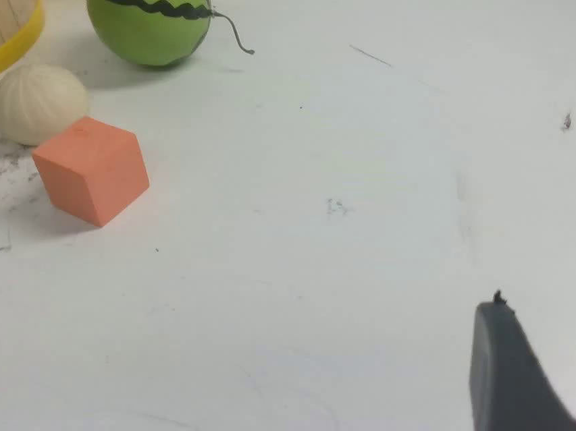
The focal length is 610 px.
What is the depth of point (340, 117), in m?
0.360
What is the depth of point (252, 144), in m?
0.345
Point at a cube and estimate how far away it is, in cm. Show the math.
Location: (89, 163)
Edge pixels: (50, 199), (138, 143)
Size in pixels = sqrt((138 - 50)^2 + (199 - 143)^2) = 104 px
Actual size ≈ 5.3 cm
Distance = focal length * actual size / size in pixels = 610 * 5.3 / 104 = 31.1 cm
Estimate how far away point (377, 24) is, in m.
0.443
